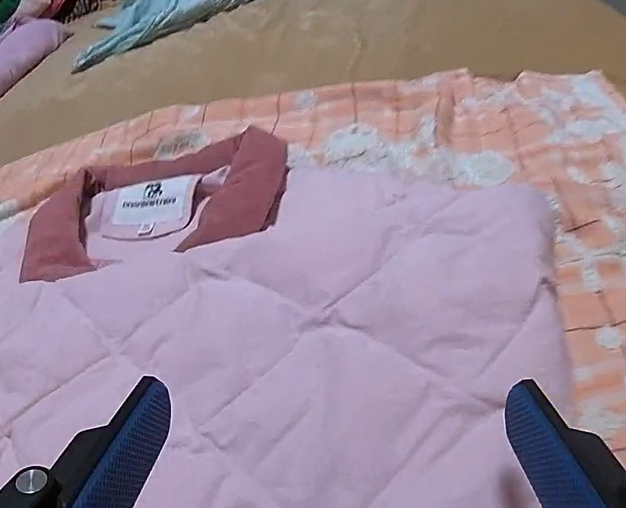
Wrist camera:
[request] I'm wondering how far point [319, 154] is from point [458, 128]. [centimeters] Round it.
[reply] 12 cm
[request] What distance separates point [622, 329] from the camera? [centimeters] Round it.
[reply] 22 cm
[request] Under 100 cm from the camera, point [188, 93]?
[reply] yes
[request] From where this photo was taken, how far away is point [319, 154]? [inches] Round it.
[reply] 15 in
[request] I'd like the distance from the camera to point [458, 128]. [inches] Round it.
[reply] 15 in
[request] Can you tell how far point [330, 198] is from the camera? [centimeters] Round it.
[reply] 31 cm
